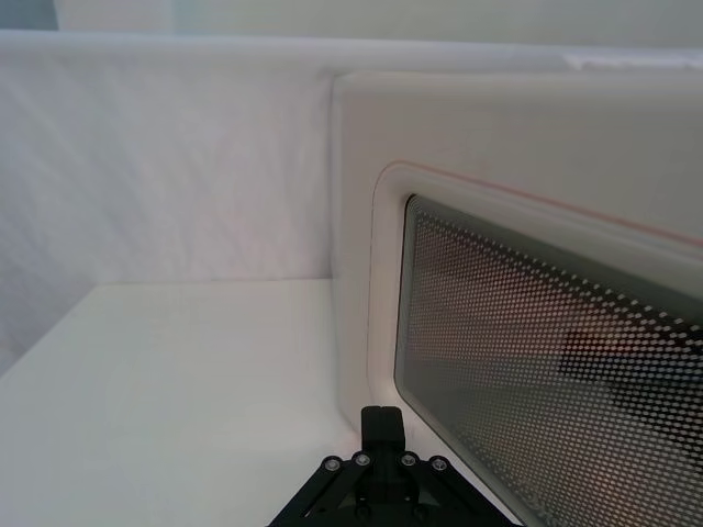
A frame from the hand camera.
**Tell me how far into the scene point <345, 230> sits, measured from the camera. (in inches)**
10.3

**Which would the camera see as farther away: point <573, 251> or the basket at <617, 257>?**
Basket not found.

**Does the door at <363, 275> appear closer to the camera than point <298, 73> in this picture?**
Yes.

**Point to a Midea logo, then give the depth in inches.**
Not in frame.

